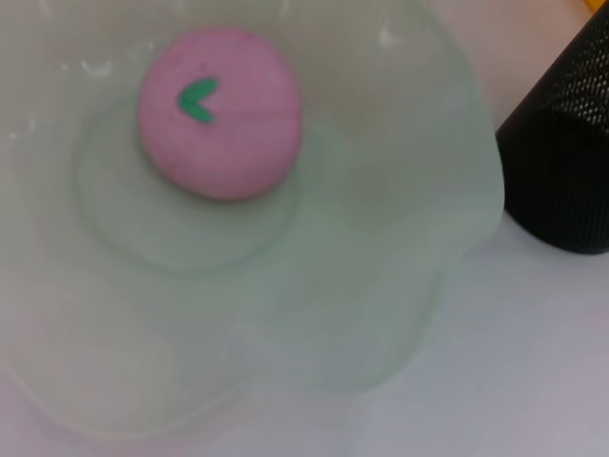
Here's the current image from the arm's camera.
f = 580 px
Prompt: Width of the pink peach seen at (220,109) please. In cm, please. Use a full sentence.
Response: A gripper closing on the pink peach seen at (220,109) needs an opening of about 6.1 centimeters.

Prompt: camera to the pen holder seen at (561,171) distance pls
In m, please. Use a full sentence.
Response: The pen holder seen at (561,171) appears at a camera distance of 0.235 meters.

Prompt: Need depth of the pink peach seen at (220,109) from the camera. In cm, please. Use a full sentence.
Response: The pink peach seen at (220,109) lies at roughly 20.7 centimeters from the camera.

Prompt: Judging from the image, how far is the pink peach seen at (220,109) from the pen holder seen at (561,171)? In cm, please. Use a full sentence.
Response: In the real scene, the pink peach seen at (220,109) and the pen holder seen at (561,171) are separated by 13.8 centimeters, point to point.

